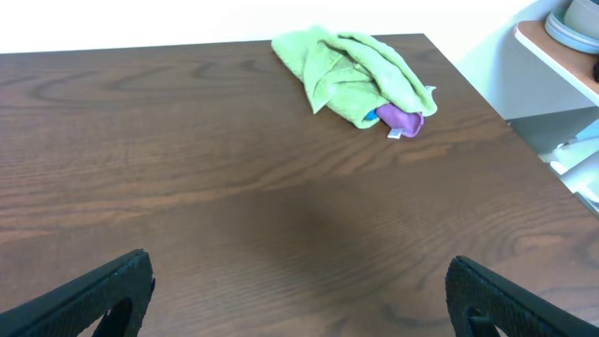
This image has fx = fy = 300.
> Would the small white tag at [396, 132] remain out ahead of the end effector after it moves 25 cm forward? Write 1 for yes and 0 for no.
1
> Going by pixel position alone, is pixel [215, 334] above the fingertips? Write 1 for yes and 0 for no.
0
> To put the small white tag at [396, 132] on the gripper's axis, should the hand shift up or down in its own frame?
down
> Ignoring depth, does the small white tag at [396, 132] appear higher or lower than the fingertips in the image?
higher
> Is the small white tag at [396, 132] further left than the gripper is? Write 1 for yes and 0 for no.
0
